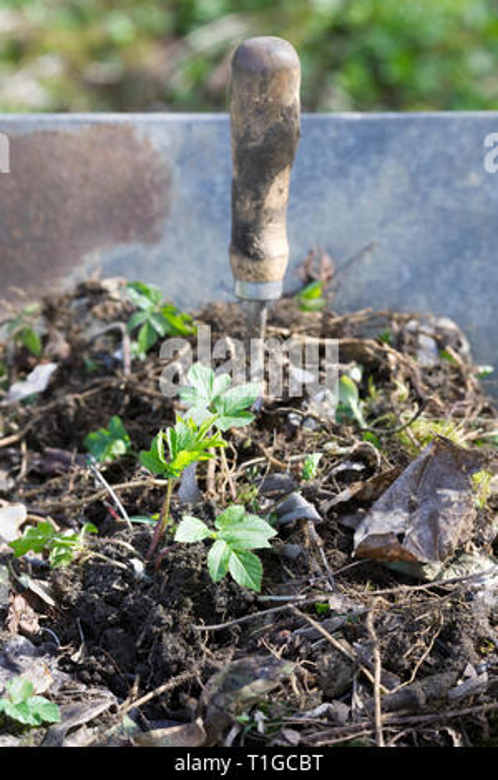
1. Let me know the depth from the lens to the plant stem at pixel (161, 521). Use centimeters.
52.8 centimeters.
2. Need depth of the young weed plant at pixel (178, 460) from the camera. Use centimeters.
51.3 centimeters.
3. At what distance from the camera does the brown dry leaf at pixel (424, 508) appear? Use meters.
0.544 meters.
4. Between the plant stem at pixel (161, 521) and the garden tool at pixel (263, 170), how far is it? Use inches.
6.2 inches.
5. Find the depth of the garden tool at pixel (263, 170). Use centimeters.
55.1 centimeters.
